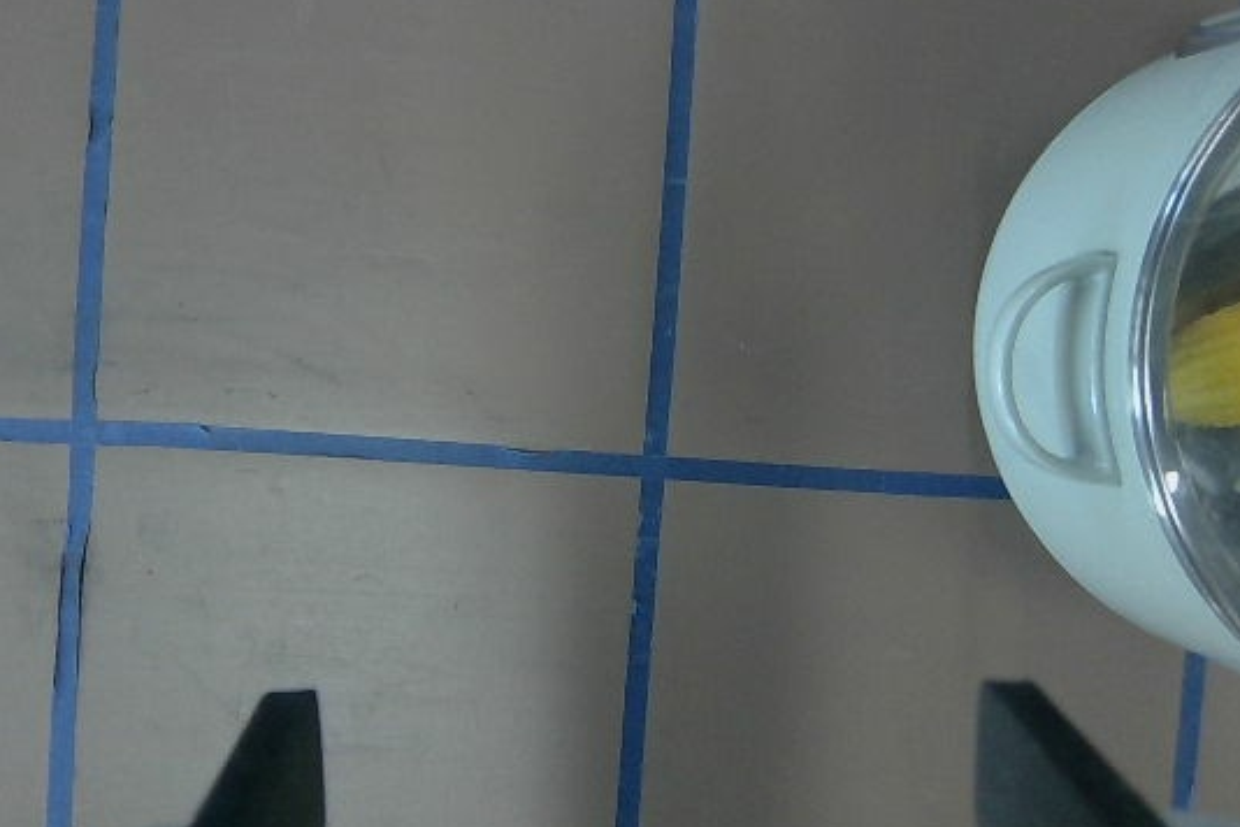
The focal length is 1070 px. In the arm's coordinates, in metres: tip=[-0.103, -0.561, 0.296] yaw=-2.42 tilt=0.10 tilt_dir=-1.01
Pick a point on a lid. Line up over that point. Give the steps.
Lid: at (1213, 310)
Going straight down, the gripper lands at: (576, 455)
Error right in the picture: about 0.233 m
Error up in the picture: about 0.060 m
Picture right, in the arm's axes = (cos(yaw), sin(yaw)) = (cos(-2.42), sin(-2.42)) = (-0.751, -0.661)
Picture up, in the arm's axes = (-sin(yaw), cos(yaw)) = (0.661, -0.751)
Move = error right * picture right + error up * picture up = 0.233 * (-0.751, -0.661) + 0.060 * (0.661, -0.751) = (-0.135, -0.199) m
Goal = tip + move = (-0.103, -0.561) + (-0.135, -0.199) = (-0.238, -0.760) m
Length of the move = sqrt((-0.135)^2 + (-0.199)^2) = 0.240 m
Lined up before moving (within 0.02 m)? 0.240 >= 0.02, so no
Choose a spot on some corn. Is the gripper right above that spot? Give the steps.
Corn: at (1234, 354)
Going straight down, the gripper lands at: (576, 455)
Error right in the picture: about 0.230 m
Error up in the picture: about 0.044 m
Picture right, in the arm's axes = (cos(yaw), sin(yaw)) = (cos(-2.42), sin(-2.42)) = (-0.751, -0.661)
Picture up, in the arm's axes = (-sin(yaw), cos(yaw)) = (0.661, -0.751)
Move = error right * picture right + error up * picture up = 0.230 * (-0.751, -0.661) + 0.044 * (0.661, -0.751) = (-0.144, -0.185) m
Goal = tip + move = (-0.103, -0.561) + (-0.144, -0.185) = (-0.247, -0.746) m
Length of the move = sqrt((-0.144)^2 + (-0.185)^2) = 0.234 m
Lined up (within 0.02 m)? 0.234 >= 0.02, so no
